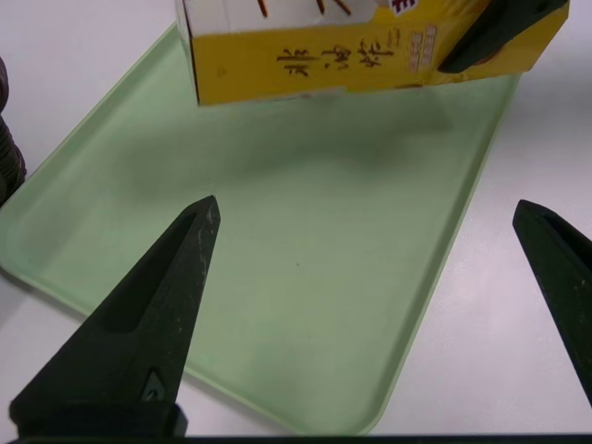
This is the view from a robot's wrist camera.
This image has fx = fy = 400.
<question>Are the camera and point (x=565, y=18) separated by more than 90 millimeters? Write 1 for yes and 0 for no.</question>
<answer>1</answer>
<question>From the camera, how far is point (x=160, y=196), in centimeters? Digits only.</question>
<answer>28.3</answer>
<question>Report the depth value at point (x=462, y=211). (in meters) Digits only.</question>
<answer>0.274</answer>
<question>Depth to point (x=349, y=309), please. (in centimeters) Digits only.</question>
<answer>25.5</answer>
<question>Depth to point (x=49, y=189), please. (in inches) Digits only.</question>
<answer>11.2</answer>
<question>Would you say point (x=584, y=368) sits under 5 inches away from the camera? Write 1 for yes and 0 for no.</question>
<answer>1</answer>
